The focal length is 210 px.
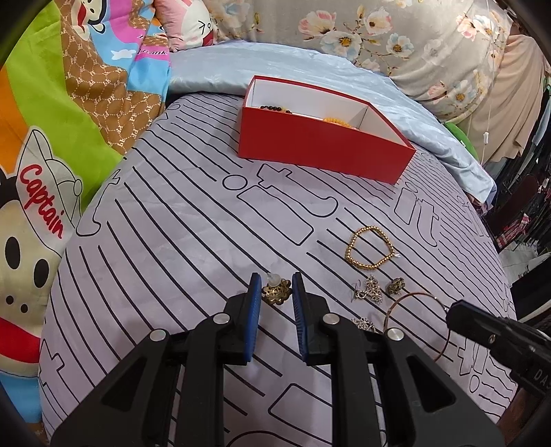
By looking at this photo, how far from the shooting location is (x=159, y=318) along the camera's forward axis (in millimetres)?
120

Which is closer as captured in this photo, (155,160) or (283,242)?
(283,242)

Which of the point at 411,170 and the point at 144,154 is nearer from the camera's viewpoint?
the point at 144,154

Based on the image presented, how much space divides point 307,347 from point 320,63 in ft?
3.44

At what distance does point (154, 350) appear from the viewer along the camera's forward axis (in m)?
0.06

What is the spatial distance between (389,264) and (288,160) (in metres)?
0.16

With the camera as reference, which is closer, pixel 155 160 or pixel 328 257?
pixel 328 257

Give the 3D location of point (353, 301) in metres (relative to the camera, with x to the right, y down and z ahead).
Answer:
(0.064, 0.065, 0.159)

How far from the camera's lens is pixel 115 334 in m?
0.10

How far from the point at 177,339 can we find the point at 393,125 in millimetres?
367

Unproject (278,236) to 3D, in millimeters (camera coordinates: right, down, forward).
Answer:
(2, 11, 182)

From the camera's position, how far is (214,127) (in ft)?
0.90

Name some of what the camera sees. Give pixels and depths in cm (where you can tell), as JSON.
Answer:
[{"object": "gold bead bracelet", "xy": [370, 248]}, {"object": "lilac striped bed cover", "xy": [165, 241], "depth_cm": 15.6}, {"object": "small gold flower-shaped earring", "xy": [276, 292], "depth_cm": 12.3}, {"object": "thin rose-gold bangle", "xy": [410, 294]}, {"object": "open red cardboard box", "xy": [324, 151], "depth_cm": 23.5}]

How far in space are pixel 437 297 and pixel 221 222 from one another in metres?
0.24

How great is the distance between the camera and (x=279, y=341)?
0.13 meters

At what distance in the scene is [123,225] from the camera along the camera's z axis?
15.2 cm

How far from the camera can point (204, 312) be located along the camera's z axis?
132 mm

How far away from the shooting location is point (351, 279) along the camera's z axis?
17.1cm
